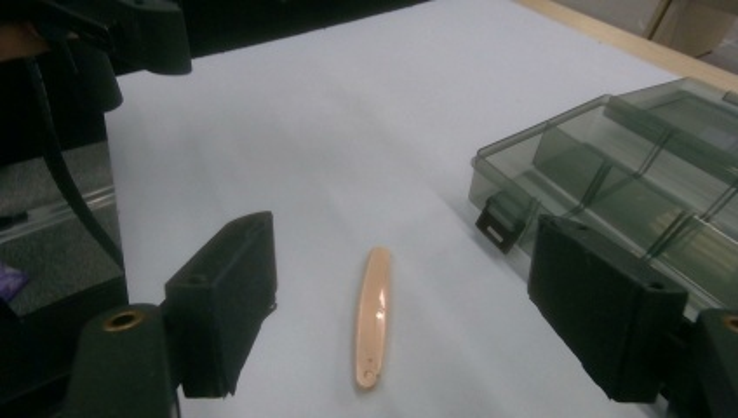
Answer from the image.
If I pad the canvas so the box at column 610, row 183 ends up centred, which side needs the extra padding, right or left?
Right.
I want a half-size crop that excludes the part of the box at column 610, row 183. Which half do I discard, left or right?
Right.
